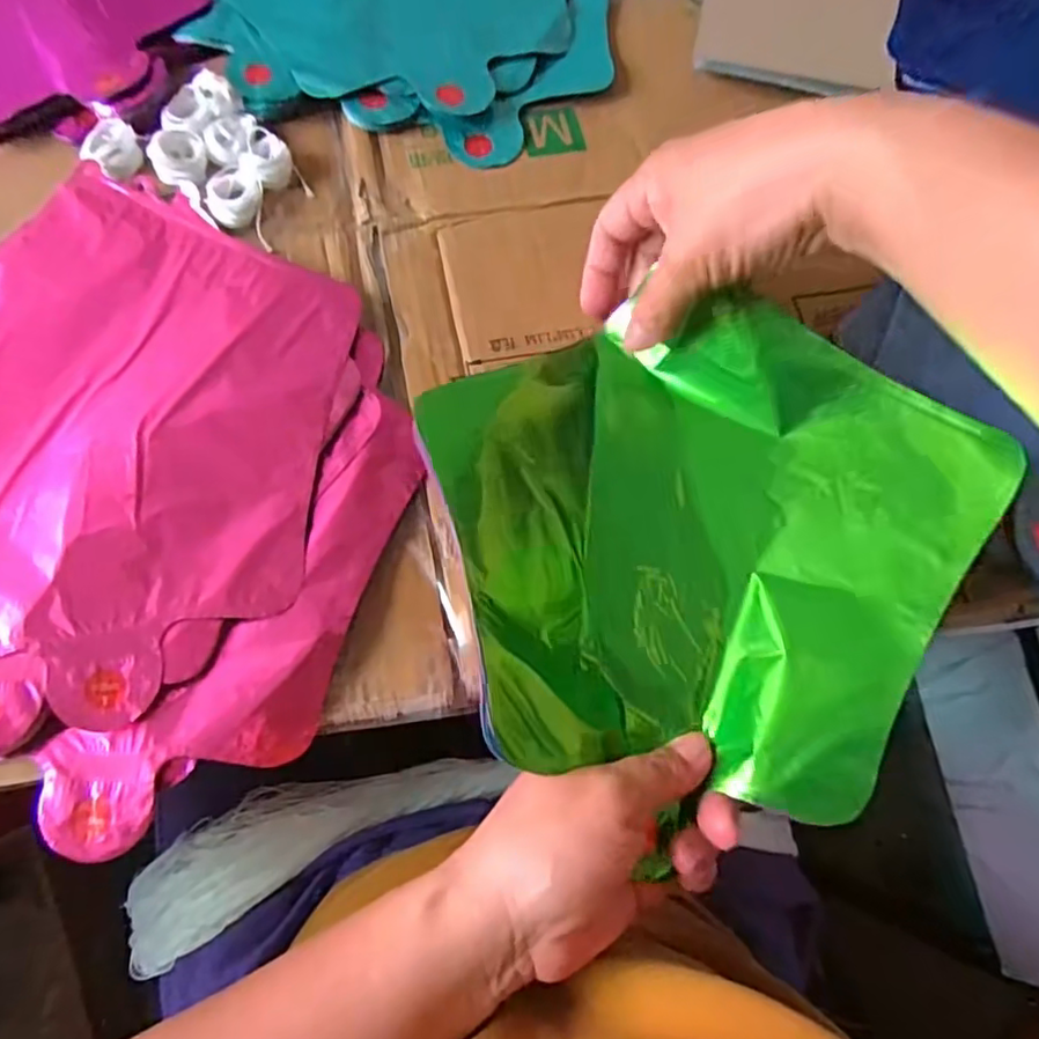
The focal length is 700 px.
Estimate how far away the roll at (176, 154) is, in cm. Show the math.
Edge pixels: (146, 156), (207, 156)
Physical size ≈ 3.2 cm
Apparent size = 207 - 146 = 61 px
Depth = focal length × physical size / apparent size = 700 × 3.2 / 61 = 36.7 cm
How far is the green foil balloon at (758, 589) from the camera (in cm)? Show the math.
Edge pixels: (426, 455), (1024, 455)
Physical size ≈ 24.7 cm
Apparent size = 1024 - 426 = 598 px
Depth = focal length × physical size / apparent size = 700 × 24.7 / 598 = 28.9 cm
